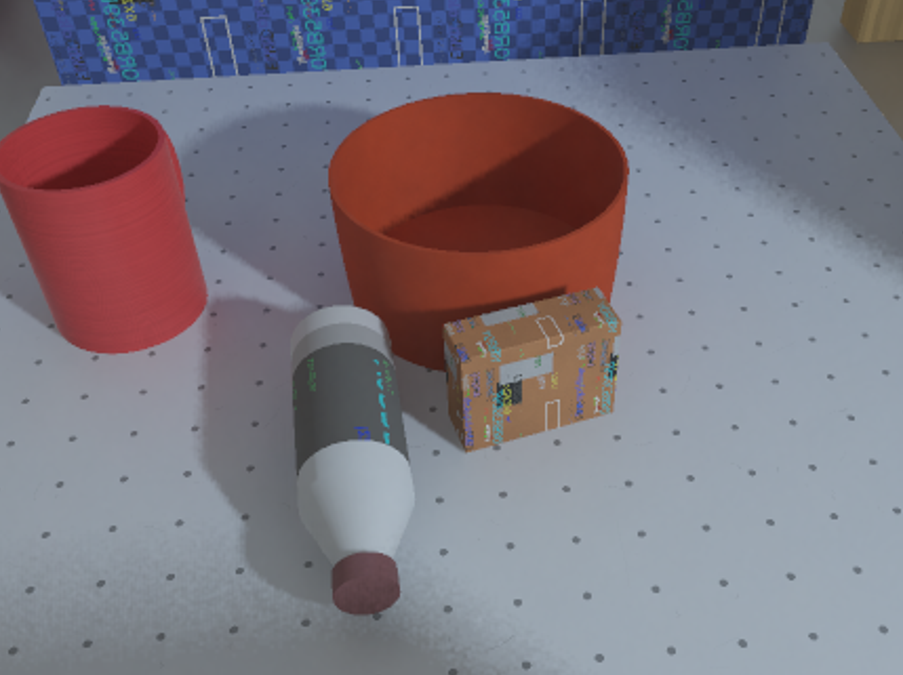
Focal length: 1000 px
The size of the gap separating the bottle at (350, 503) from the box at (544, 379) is 2.7 cm.
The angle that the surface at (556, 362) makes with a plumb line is 0°.
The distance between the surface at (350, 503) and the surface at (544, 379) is 12.8 cm.
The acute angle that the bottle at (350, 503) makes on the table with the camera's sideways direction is 82°.
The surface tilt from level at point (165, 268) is 90°.
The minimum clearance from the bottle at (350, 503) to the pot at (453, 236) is 1.0 cm.
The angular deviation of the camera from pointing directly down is 49°.
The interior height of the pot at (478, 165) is 8.2 cm.
